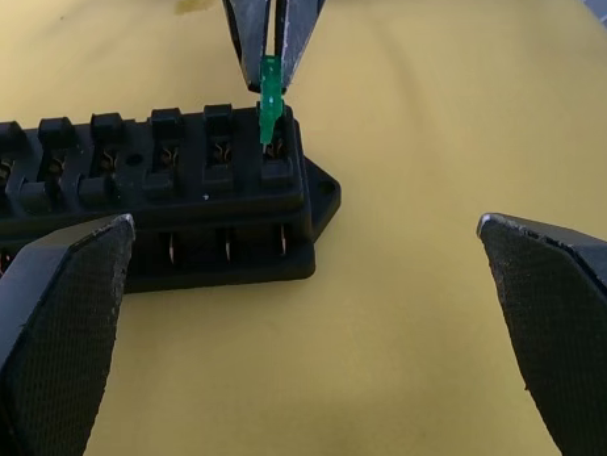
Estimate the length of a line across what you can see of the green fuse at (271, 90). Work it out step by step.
True size ≈ 2.4 cm
Edge pixels: (271, 55), (271, 142)
Size in the image = 142 − 55 = 87 px
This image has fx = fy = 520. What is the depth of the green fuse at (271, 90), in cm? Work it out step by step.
Depth = focal length × true size ÷ size in the image = 520 × 2.4 ÷ 87 = 14.3 cm
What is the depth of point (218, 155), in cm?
14.6
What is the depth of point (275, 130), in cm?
14.2
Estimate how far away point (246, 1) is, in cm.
12.5
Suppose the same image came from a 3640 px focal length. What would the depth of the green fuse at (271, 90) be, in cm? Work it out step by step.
Depth = focal length × true size ÷ size in the image = 3640 × 2.4 ÷ 87 = 100.4 cm
